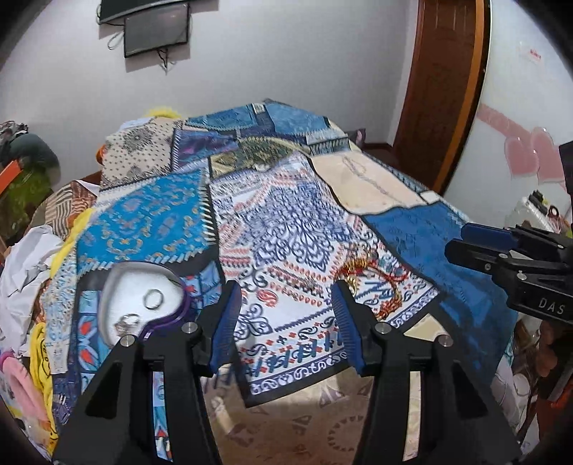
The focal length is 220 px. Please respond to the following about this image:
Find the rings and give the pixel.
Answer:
(154, 299)

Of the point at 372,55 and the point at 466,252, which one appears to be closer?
the point at 466,252

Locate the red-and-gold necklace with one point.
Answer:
[376,283]

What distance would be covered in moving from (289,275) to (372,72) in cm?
202.0

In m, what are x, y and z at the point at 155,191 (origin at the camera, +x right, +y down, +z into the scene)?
(-0.232, -0.070, 0.335)

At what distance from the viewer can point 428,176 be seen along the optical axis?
1618 millimetres

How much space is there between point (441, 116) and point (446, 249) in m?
1.891

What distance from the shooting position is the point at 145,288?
0.580 feet

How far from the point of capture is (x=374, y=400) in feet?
0.146

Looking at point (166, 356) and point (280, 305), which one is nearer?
point (166, 356)

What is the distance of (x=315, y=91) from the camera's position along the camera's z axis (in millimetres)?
1424

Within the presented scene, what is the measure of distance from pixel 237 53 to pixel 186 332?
153.1 cm

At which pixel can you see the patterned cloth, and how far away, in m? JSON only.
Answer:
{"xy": [272, 229], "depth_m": 0.214}

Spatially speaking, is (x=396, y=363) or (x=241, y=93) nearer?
(x=396, y=363)

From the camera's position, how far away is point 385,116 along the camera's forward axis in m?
1.833

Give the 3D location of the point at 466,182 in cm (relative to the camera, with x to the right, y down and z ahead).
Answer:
(98.6, -26.9, 89.3)

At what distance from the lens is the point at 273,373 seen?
0.120 metres

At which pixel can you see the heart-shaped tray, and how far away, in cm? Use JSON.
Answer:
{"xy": [107, 297], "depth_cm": 16.0}

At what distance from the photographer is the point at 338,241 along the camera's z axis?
0.211m

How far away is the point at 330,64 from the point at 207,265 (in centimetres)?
173.0

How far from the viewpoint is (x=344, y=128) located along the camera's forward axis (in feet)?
5.847
